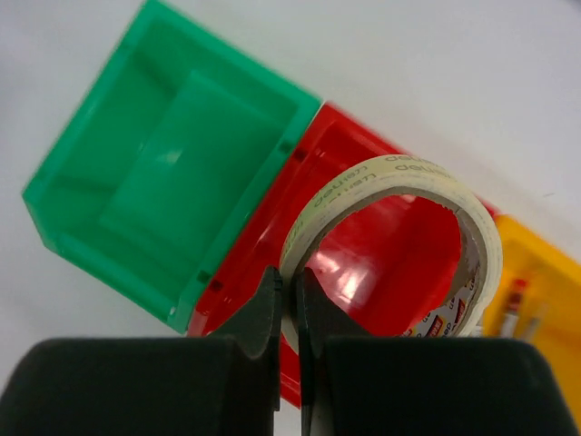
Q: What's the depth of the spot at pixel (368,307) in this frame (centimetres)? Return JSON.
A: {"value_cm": 26.7}
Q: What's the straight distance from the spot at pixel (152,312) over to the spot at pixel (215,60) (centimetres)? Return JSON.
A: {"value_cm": 16.9}
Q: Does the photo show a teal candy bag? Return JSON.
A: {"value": false}
